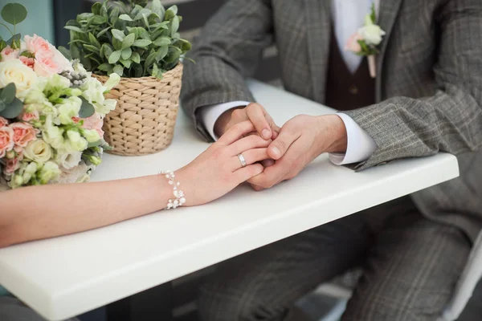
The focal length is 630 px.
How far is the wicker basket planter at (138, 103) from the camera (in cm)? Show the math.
Edges: (180, 62), (109, 152)
Actual size ~ 21.4 cm
Size in the image = sqrt((180 - 109)**2 + (152 - 62)**2) = 115 px
Distance from the camera = focal length * actual size / size in the image = 630 * 21.4 / 115 = 117.2 cm
